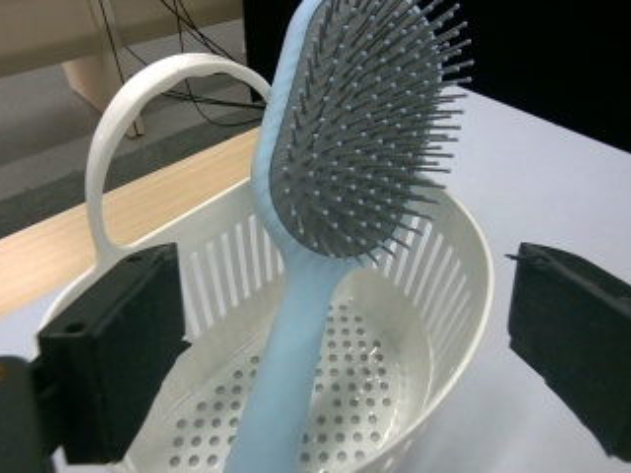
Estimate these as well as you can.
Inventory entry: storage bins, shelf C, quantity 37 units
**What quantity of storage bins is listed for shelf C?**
The listed quantity is 37 units.

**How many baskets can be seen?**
There is one basket.

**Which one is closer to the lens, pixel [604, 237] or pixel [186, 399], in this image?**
Pixel [186, 399].

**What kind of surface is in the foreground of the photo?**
It is a smooth, pale surface that looks like a tabletop.

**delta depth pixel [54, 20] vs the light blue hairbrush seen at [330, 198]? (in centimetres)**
110.4 cm.

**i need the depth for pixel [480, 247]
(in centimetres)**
16.3 cm.

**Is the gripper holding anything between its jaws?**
No, its jaws are open and don't appear to be gripping anything.

